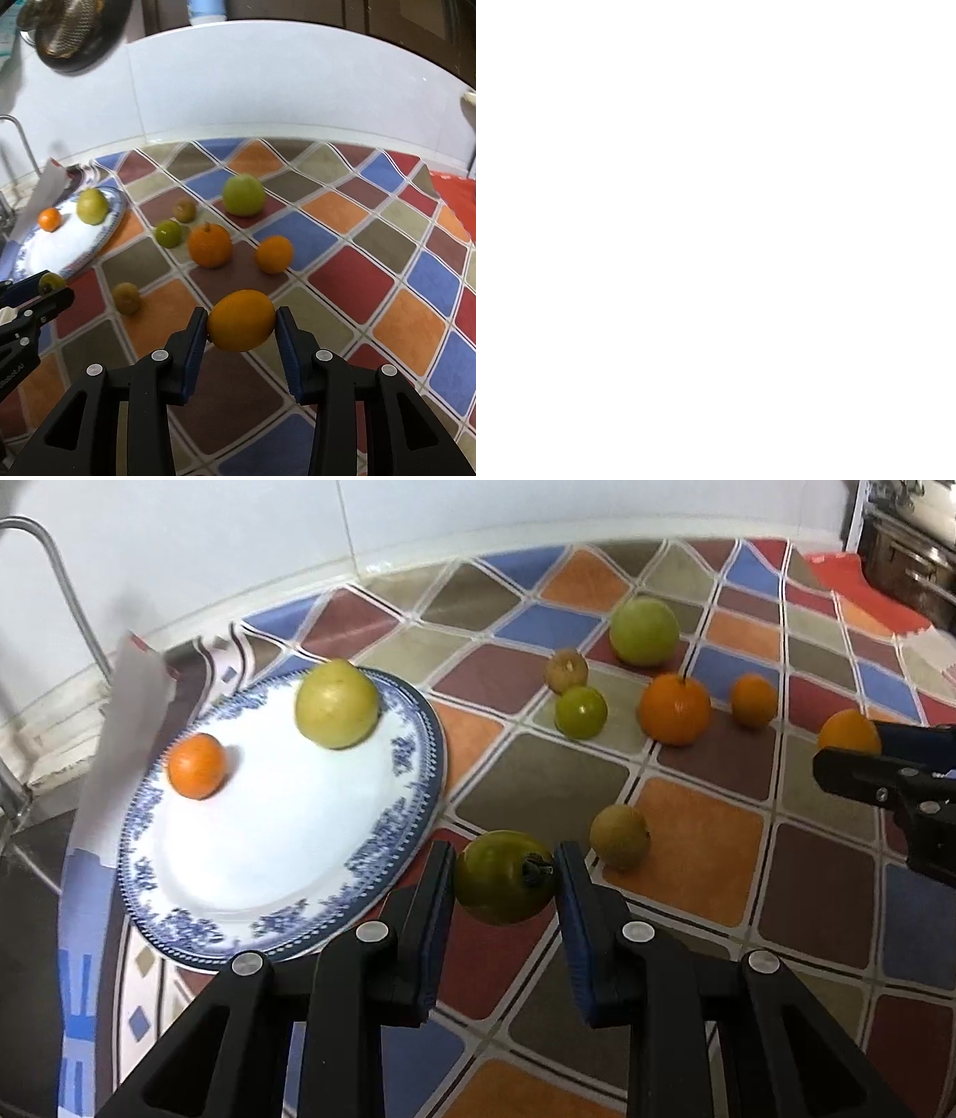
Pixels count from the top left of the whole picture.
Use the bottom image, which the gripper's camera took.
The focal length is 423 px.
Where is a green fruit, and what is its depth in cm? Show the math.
Pixel: (502, 884)
Edges: (504, 829), (504, 926)
Apparent size = 926 - 829 = 97 px
True size ~ 2.6 cm
Distance = focal length * true size / apparent size = 423 * 2.6 / 97 = 11.3 cm
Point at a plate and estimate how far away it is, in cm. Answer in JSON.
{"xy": [398, 863], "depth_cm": 16.9}
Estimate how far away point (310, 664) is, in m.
0.320
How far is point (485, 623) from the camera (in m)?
0.343
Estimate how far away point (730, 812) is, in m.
0.192
